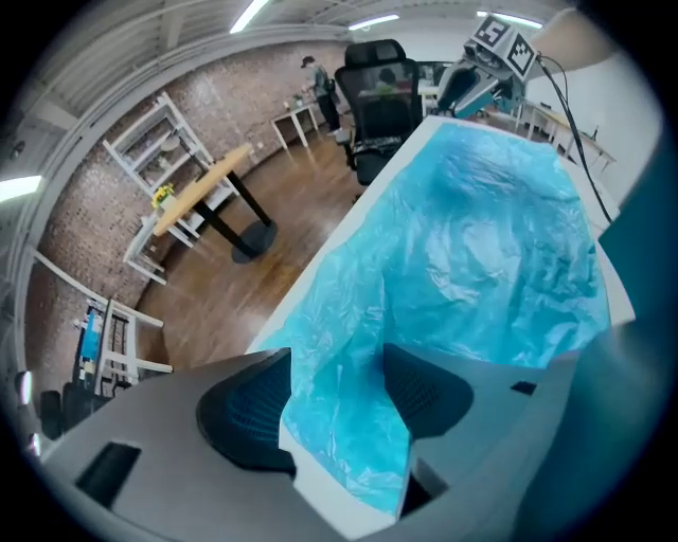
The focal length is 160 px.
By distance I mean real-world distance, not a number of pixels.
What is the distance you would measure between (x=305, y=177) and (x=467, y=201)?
2.14 meters

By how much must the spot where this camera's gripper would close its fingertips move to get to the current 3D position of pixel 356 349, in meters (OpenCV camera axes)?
(0.008, 0.010, 0.002)

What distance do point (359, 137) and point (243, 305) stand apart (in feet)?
4.91

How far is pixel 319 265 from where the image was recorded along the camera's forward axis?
16.4cm

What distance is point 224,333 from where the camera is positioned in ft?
3.44

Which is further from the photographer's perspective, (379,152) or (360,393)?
(379,152)

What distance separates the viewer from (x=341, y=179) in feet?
5.40

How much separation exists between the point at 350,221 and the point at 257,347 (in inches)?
6.71

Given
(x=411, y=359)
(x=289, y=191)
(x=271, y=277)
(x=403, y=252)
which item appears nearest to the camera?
(x=411, y=359)

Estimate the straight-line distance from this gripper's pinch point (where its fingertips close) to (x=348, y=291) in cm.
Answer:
4.2

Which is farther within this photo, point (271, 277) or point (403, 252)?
point (271, 277)

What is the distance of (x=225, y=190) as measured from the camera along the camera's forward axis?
7.508 ft

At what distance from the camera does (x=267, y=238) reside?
4.696 ft

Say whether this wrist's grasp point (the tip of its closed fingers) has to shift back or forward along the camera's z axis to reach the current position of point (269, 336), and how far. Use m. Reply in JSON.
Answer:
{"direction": "forward", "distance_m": 0.032}

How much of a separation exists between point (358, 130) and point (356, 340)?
4.019ft

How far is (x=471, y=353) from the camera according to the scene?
0.08 meters

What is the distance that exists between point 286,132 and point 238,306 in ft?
12.39

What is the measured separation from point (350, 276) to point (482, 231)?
0.475 feet

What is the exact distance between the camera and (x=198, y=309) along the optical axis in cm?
125.8

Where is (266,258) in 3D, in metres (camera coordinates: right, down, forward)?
(-0.594, -0.067, 1.318)

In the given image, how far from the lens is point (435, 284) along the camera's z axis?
119 mm

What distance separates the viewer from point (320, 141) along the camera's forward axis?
2.63 metres

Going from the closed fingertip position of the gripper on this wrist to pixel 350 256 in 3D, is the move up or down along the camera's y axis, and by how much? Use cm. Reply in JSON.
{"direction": "up", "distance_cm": 6.3}

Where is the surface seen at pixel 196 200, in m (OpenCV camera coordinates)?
(-0.747, -0.356, 0.664)

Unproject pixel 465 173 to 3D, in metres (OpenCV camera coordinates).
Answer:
(0.187, -0.134, 0.172)

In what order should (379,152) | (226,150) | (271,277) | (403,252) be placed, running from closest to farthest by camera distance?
(403,252)
(379,152)
(271,277)
(226,150)

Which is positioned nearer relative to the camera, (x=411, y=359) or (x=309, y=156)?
(x=411, y=359)
